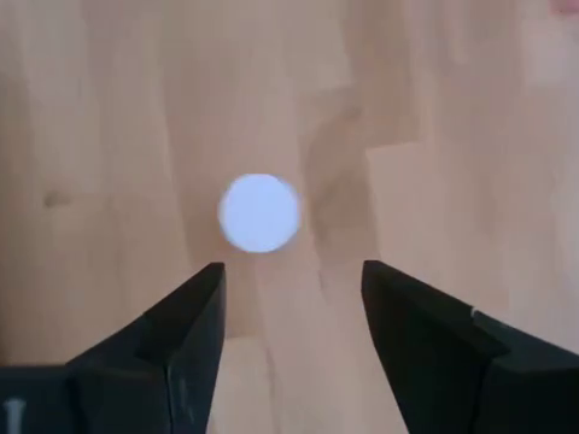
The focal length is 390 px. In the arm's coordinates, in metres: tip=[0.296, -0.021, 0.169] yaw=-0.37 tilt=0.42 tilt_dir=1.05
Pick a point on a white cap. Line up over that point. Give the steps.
White cap: at (259, 215)
Where the gripper would land: (258, 255)
Offset right in the image ≈ -0.003 m
Offset up in the image ≈ 0.025 m
Image right, in the arm's axes = (cos(yaw), sin(yaw)) = (cos(-0.37), sin(-0.37)) = (0.932, -0.362)
Image up, in the arm's axes = (-sin(yaw), cos(yaw)) = (0.362, 0.932)
Move = offset right × image right + offset up × image up = -0.003 × (0.932, -0.362) + 0.025 × (0.362, 0.932) = (0.006, 0.024) m
New position = tip + move = (0.296, -0.021) + (0.006, 0.024) = (0.302, 0.003) m
Distance to move = √(0.006² + 0.024²) = 0.025 m
Lined up to begin with (within 0.02 m)? 0.025 ≥ 0.02, so no
